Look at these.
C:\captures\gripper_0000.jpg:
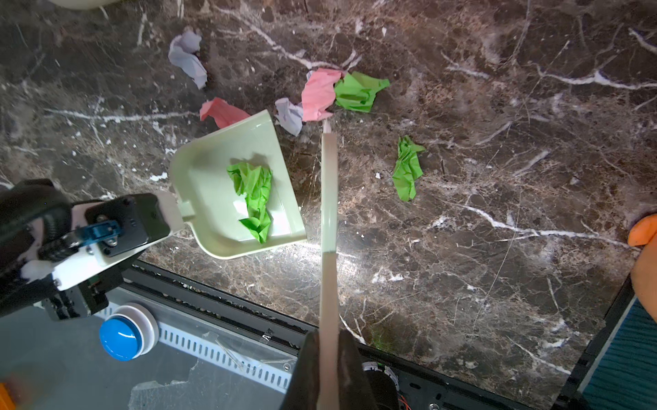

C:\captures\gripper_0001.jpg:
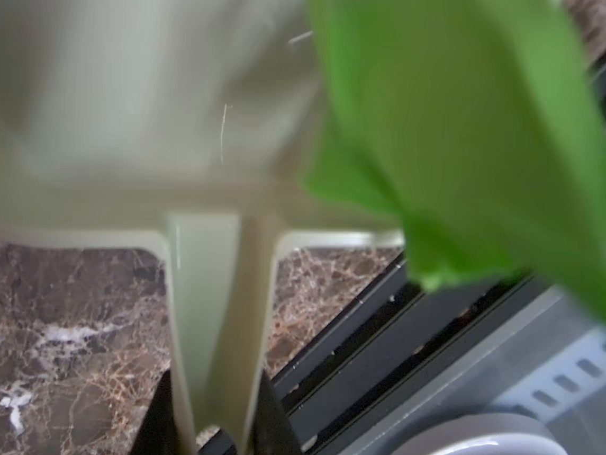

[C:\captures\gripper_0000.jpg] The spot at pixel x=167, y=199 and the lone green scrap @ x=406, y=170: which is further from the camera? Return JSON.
{"value": "lone green scrap @ x=406, y=170"}
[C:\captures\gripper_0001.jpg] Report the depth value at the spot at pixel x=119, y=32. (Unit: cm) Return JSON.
{"value_cm": 7.0}
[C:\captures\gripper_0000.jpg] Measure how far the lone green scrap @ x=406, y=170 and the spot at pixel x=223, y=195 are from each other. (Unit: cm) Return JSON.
{"value_cm": 22.0}
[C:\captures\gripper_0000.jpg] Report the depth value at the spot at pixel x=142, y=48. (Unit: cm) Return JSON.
{"value_cm": 32.0}
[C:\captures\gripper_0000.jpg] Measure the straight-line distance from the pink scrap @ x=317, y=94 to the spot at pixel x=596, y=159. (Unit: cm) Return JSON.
{"value_cm": 32.4}
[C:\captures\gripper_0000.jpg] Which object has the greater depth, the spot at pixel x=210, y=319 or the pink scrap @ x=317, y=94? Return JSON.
{"value": "spot at pixel x=210, y=319"}
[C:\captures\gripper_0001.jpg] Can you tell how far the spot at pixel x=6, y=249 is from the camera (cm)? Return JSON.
{"value_cm": 10.1}
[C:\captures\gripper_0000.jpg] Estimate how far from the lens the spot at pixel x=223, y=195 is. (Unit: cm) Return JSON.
{"value_cm": 26.8}
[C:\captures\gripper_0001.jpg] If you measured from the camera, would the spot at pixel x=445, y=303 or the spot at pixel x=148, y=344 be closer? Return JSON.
{"value": "spot at pixel x=148, y=344"}
